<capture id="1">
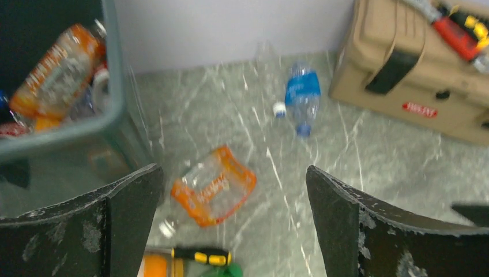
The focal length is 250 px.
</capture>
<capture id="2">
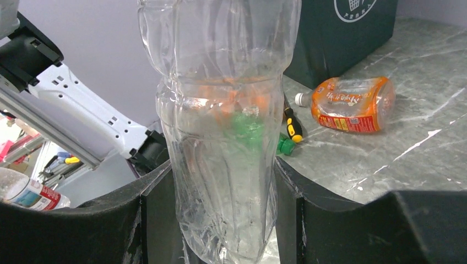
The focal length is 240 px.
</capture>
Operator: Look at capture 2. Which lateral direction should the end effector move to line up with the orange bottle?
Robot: Right
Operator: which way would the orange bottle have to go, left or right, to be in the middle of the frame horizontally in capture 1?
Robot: Right
